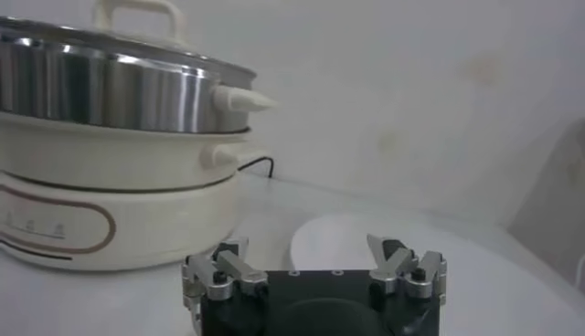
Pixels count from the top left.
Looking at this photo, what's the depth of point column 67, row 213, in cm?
26.4 centimetres
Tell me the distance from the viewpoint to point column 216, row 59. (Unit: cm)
29.7 centimetres
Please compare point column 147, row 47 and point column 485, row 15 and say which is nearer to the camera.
Point column 147, row 47
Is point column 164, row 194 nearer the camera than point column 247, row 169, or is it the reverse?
Point column 164, row 194
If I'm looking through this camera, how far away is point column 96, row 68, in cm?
23.9 centimetres
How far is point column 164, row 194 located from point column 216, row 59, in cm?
14.2 centimetres
